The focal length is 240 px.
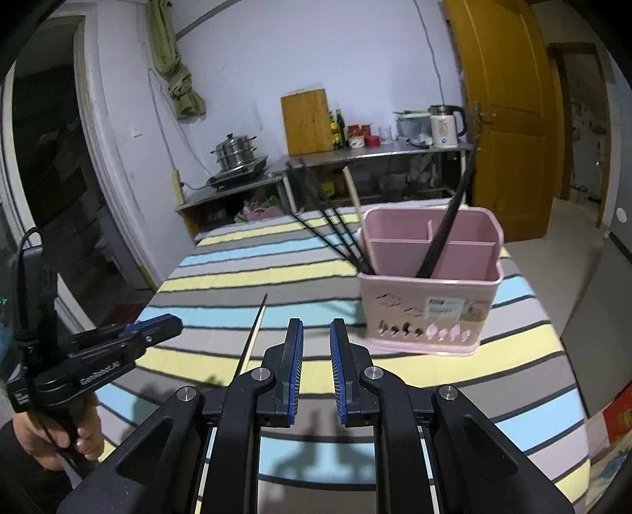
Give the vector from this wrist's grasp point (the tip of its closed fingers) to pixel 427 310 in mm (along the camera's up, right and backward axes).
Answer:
(-9, 112, -90)

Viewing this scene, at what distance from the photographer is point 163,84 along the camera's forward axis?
3.595 feet

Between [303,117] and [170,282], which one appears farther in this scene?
[303,117]

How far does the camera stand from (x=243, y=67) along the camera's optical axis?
123.2cm

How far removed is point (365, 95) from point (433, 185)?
2.514ft

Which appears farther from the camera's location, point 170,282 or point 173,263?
point 173,263

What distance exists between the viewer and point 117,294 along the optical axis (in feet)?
6.521

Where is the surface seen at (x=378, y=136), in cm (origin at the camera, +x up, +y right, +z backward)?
(82.6, 41.7, -137.5)

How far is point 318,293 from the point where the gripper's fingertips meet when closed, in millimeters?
256

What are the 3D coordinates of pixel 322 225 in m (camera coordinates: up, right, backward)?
(0.096, 0.020, -0.590)

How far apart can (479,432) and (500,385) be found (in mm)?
223

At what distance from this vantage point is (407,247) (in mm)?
239

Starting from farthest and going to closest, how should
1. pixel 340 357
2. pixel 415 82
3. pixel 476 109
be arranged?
pixel 415 82 → pixel 476 109 → pixel 340 357

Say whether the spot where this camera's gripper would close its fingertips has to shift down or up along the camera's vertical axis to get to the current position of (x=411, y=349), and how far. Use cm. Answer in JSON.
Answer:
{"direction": "down", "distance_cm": 6.3}

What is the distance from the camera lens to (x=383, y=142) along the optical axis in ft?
4.551

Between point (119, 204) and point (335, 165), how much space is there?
1372 millimetres

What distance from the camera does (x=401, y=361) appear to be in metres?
0.254

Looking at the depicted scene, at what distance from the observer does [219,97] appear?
135.9 cm

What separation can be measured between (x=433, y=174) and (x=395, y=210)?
1449 millimetres

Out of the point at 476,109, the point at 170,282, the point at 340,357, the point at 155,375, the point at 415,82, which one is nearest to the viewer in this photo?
the point at 340,357

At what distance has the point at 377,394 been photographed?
0.230 feet

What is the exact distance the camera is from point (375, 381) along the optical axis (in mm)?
73

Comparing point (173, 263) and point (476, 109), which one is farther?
point (173, 263)

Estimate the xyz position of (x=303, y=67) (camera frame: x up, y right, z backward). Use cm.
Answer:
(131.6, -6.7, -122.2)

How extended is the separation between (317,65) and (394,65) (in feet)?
1.681

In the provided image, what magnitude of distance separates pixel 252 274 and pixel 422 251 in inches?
13.39

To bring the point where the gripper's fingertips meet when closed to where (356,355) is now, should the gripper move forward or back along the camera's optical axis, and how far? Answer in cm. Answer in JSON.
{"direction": "back", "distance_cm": 3.7}
